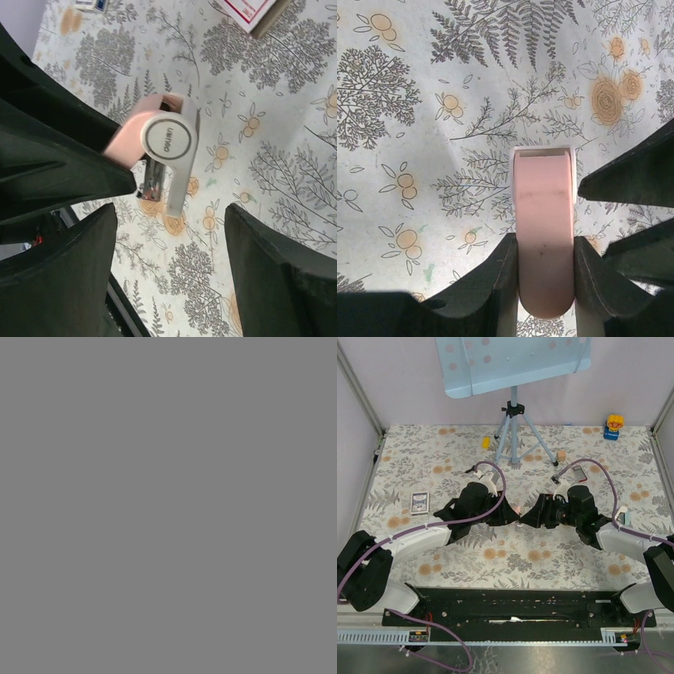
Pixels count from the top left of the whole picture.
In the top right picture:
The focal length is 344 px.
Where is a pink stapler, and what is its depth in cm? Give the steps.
Location: (544, 215)
Opposite edges: (542, 149), (545, 318)
Apparent size = √((545 - 542)² + (318 - 149)²) = 169 px
True size ≈ 6.6 cm
Depth = focal length · true size / apparent size = 344 · 6.6 / 169 = 13.4 cm
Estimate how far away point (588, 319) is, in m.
0.088
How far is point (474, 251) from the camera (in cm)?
24.4
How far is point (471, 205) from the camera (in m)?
0.242
